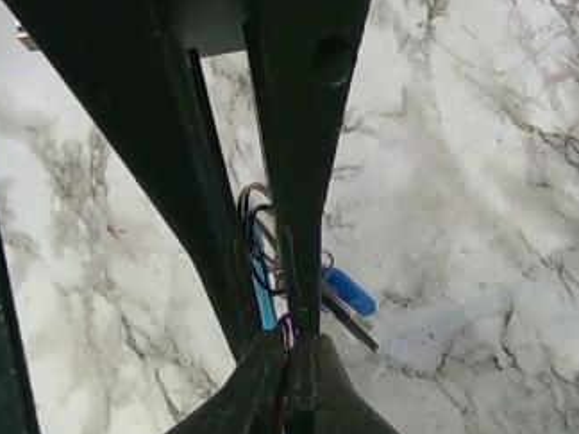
Camera distance of the spot at x=497, y=24? Roughly is fine. Answer: I'd estimate 36 cm.
Tell me the distance from the viewpoint to the spot at x=209, y=425. Roughly is fine. Answer: 9 cm, roughly.
Work out whether the spot at x=411, y=122 or the spot at x=88, y=143 is the more distant one. Answer: The spot at x=88, y=143, it's more distant.
Compute the norm of the vector from the spot at x=497, y=24 to the spot at x=209, y=425. Roughly is fine. Answer: roughly 32 cm
Is it the spot at x=520, y=70 or the spot at x=56, y=177 that's closer to the camera? Answer: Going with the spot at x=520, y=70.
Find the distance between the spot at x=6, y=79 and the camera. Roughly is fine. Answer: Roughly 52 cm from the viewpoint.
how far apart the spot at x=88, y=143 and the spot at x=56, y=177
Roughly is fine. Answer: Looks like 3 cm.
